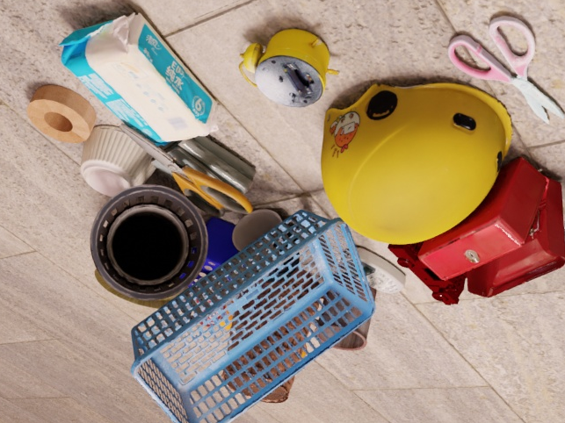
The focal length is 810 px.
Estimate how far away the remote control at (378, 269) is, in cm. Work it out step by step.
Opposite edges: (356, 249), (405, 280)
True size across the view ≈ 9.4 cm
Apparent size = √((405 - 356)² + (280 - 249)²) = 58 px
Distance from the camera = focal length × true size / apparent size = 810 × 9.4 / 58 = 131.3 cm
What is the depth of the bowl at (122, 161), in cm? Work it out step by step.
Opposite edges: (90, 133), (144, 182)
True size across the view ≈ 10.9 cm
Apparent size = √((144 - 90)² + (182 - 133)²) = 73 px
Distance from the camera = focal length × true size / apparent size = 810 × 10.9 / 73 = 120.9 cm
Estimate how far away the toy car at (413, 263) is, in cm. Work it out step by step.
Opposite edges: (389, 245), (459, 296)
True size across the view ≈ 13.0 cm
Apparent size = √((459 - 389)² + (296 - 245)²) = 87 px
Distance from the camera = focal length × true size / apparent size = 810 × 13.0 / 87 = 121.0 cm
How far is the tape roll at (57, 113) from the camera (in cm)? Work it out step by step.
Opposite edges: (31, 99), (93, 128)
True size across the view ≈ 9.8 cm
Apparent size = √((93 - 31)² + (128 - 99)²) = 68 px
Distance from the camera = focal length × true size / apparent size = 810 × 9.8 / 68 = 116.7 cm
